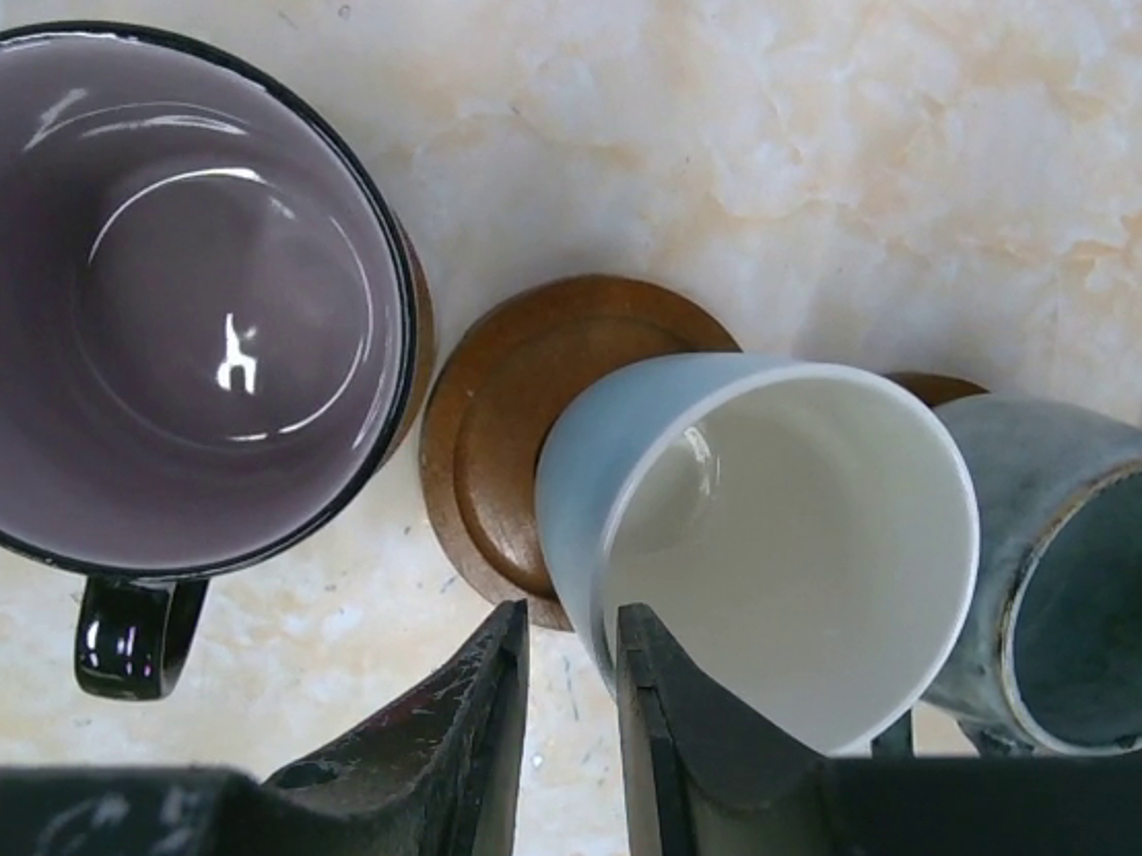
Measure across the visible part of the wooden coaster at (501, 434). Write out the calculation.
True span: about 10.1 cm
Opposite edges: (460, 574), (634, 281)
Span in pixels = sqrt((634 - 460)^2 + (574 - 281)^2) = 341 px
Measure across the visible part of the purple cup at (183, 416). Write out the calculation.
True span: about 11.8 cm
Opposite edges: (183, 38), (183, 665)
Span in pixels = 665 - 38 = 627 px
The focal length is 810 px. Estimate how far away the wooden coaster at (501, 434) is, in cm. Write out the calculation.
Depth = focal length * true span / span in pixels = 810 * 10.1 / 341 = 24.0 cm
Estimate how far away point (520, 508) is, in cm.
24.3
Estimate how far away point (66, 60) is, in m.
0.121
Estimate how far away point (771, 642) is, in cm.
20.5
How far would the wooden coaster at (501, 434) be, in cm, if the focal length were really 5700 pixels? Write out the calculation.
Depth = focal length * true span / span in pixels = 5700 * 10.1 / 341 = 168.8 cm
